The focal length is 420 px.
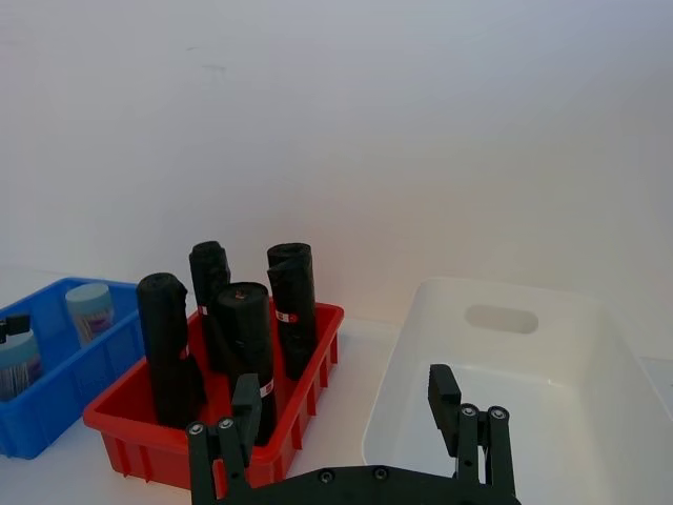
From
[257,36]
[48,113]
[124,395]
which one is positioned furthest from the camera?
[48,113]

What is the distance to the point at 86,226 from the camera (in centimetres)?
71.8

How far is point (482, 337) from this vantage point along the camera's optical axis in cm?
48.4

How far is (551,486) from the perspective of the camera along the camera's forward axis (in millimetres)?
350

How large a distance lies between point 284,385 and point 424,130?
1.130 feet

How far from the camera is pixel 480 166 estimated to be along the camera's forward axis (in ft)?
1.623

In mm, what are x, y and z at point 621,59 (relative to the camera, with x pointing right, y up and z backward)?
(291, 196, -415)

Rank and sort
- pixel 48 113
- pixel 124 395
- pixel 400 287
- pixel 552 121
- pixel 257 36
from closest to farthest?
pixel 124 395, pixel 552 121, pixel 257 36, pixel 400 287, pixel 48 113

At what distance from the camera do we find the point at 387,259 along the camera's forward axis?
22.75 inches

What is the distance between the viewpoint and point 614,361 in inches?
14.58

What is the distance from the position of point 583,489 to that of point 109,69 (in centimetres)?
74.8

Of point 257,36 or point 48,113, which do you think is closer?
point 257,36

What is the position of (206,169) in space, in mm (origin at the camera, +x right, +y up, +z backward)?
(-189, 123, -609)

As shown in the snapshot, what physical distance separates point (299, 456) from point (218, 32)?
511mm

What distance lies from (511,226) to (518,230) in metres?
0.010

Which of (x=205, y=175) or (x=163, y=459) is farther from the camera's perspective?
(x=205, y=175)

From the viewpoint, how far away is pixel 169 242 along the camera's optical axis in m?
0.682

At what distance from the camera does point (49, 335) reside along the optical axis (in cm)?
57.1

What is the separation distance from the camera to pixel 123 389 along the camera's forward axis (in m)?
0.385

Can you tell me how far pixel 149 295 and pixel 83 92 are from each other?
43.9 cm

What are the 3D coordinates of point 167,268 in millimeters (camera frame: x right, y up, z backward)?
(-285, -27, -705)

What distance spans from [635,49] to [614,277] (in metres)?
0.250

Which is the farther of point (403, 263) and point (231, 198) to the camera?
point (231, 198)
